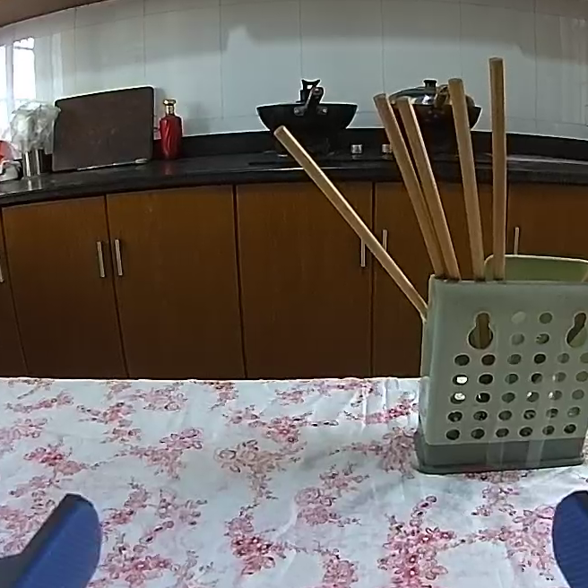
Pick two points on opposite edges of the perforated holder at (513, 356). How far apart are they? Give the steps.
Actual size ≈ 15.4 cm
Edges: (513, 468), (527, 256)
Size in the image = sqrt((527 - 513)^2 + (468 - 256)^2) = 212 px
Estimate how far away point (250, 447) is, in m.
0.414
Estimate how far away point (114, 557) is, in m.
0.295
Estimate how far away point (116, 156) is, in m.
1.842
